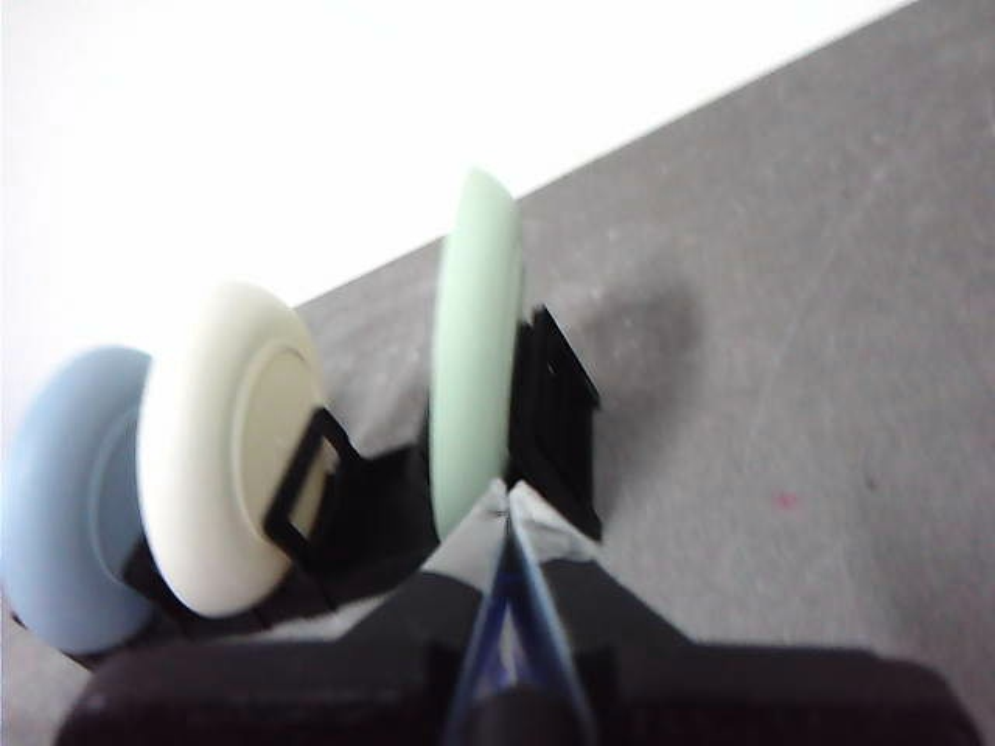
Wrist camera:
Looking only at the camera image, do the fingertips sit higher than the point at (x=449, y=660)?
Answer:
yep
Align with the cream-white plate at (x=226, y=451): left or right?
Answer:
left
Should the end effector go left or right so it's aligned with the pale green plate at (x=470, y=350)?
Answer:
left
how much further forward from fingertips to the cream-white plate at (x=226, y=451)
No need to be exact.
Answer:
21 cm
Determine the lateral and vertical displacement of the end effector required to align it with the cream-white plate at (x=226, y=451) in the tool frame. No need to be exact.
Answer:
left 15 cm, down 10 cm
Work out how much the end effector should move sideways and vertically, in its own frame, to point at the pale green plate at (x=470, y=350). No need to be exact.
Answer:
left 2 cm, down 2 cm
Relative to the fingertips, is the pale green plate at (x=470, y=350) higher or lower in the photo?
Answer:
higher
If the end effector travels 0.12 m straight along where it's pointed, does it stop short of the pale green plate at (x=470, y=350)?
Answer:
yep
